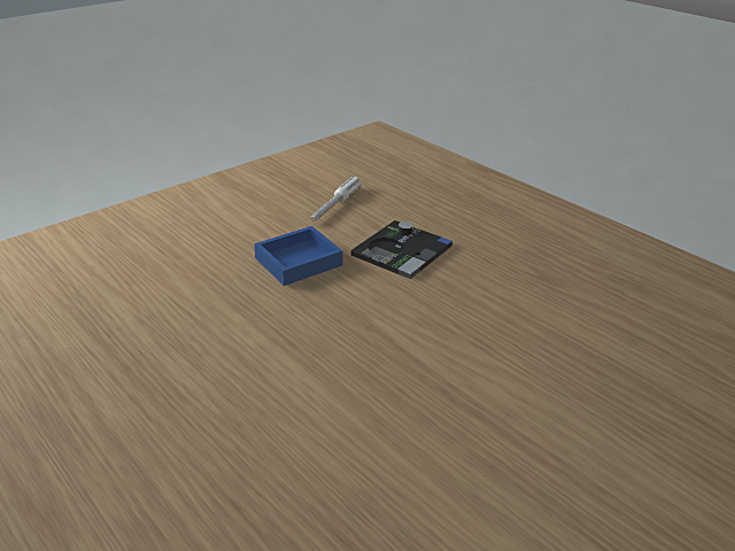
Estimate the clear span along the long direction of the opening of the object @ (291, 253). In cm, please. 7 centimeters.
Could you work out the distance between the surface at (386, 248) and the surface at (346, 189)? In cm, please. 15 centimeters.
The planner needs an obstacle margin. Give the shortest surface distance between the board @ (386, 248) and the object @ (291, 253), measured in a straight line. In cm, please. 2 centimeters.
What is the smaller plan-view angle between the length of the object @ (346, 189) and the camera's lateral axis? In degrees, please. 63°.
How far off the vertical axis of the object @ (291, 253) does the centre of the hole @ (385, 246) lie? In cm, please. 11 centimeters.
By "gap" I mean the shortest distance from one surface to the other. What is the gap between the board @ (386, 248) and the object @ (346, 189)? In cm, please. 8 centimeters.
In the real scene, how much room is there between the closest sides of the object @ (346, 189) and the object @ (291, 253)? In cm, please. 4 centimeters.
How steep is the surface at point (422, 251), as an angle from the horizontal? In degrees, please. 2°.
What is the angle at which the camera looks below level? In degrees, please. 33°.
